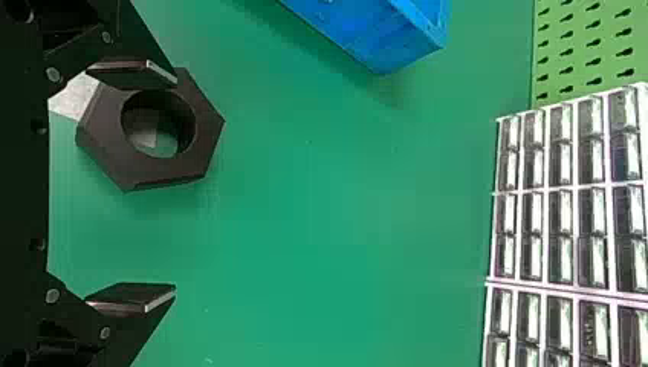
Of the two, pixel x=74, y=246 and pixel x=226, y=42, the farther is pixel x=226, y=42.
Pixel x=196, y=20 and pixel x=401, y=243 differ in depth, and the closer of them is pixel x=196, y=20.
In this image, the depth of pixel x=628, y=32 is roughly 68.3 cm.
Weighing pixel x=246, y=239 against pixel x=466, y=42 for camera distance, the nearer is pixel x=246, y=239.
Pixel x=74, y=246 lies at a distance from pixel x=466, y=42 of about 68.3 cm.
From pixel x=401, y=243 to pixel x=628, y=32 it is 70.0 cm.
